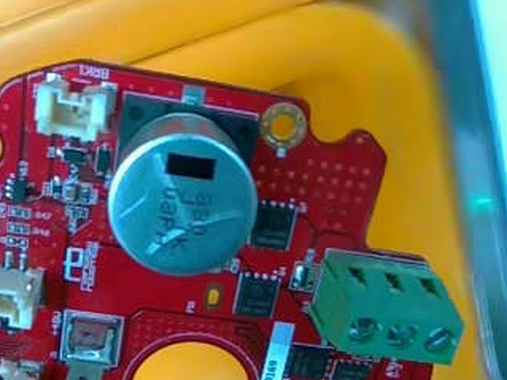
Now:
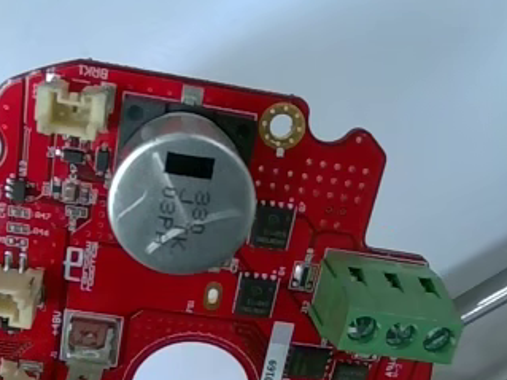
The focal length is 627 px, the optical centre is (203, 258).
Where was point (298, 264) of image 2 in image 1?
moved
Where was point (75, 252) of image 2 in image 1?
moved
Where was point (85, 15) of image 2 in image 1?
out of view
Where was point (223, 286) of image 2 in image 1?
moved
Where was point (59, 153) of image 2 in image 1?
moved
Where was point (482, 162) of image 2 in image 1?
out of view
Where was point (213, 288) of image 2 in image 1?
moved
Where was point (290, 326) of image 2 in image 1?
moved
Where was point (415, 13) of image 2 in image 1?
out of view
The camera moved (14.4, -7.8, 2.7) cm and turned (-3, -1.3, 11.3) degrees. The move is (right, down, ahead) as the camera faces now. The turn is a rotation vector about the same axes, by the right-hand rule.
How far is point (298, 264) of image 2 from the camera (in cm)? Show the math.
Same point in image 1: it moved, so can't triangulate
Depth by eye ≈ 9.6 cm
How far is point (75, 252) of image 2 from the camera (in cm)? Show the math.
Same point in image 1: it moved, so can't triangulate
Depth by eye ≈ 9.3 cm
